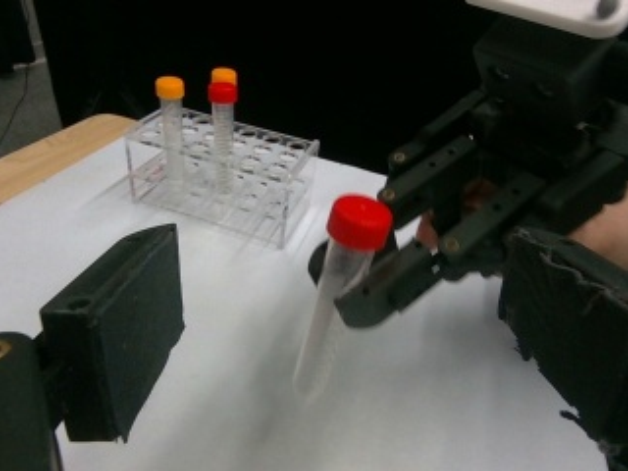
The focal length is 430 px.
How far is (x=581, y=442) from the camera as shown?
0.890 ft

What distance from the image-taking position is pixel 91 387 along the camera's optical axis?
69 millimetres

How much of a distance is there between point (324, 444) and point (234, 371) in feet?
0.237

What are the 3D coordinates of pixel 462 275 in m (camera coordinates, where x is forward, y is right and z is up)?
(0.165, 0.057, -0.015)

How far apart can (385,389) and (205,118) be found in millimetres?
293

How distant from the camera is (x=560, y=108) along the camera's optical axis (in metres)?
0.159

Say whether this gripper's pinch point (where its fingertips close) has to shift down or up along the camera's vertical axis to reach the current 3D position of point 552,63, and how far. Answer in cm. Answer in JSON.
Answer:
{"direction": "up", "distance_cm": 6.7}

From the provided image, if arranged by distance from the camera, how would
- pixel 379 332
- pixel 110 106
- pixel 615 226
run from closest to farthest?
1. pixel 615 226
2. pixel 379 332
3. pixel 110 106

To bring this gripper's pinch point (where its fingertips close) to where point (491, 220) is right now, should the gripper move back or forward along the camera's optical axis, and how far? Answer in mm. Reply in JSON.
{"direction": "forward", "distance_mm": 47}

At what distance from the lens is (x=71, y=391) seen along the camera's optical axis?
2.72 inches

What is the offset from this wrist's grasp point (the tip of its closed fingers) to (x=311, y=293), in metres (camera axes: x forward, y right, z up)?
(0.226, -0.009, -0.038)

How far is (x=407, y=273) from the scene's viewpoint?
0.156 meters

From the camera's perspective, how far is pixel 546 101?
0.531ft

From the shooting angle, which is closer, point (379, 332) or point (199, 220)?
point (379, 332)

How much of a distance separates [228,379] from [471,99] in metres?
0.213

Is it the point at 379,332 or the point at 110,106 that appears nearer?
the point at 379,332

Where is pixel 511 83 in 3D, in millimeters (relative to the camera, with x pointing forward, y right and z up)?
(170, 78, 60)

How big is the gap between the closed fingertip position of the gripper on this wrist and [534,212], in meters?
0.091

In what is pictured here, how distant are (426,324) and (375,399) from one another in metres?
0.083

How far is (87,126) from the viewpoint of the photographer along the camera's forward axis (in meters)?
0.548

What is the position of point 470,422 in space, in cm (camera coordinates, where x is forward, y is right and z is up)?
(27.1, 9.8, -11.9)

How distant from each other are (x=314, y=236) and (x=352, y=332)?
0.372 feet

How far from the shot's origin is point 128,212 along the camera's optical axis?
38.7 cm

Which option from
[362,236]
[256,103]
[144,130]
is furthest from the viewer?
[256,103]

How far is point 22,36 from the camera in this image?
83.16 inches

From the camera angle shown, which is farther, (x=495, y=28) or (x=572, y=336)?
(x=495, y=28)
